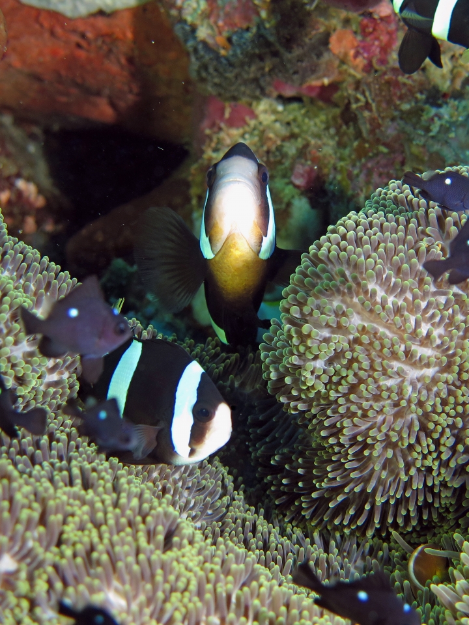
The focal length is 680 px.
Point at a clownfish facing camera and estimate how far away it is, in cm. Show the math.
Position in the image: (219, 249)
Endpoints: (217, 334), (245, 145)
Span in the image = sqrt((245 - 217)**2 + (334 - 145)**2) = 191 px
Real span ~ 7.0 cm
Depth = focal length * real span / span in the image = 680 * 7.0 / 191 = 24.9 cm
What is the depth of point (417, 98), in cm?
28.0
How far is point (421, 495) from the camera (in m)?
0.20
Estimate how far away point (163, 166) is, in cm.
33.6
